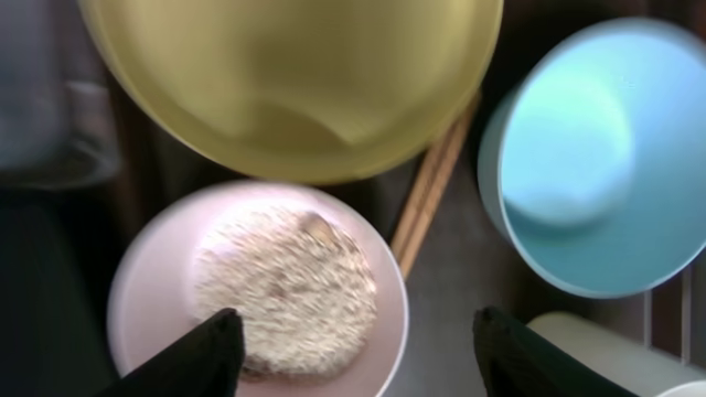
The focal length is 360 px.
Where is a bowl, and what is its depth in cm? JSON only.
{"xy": [591, 156], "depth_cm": 20.4}
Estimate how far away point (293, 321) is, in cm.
19.2
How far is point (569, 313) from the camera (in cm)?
21.5
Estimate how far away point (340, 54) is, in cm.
18.4
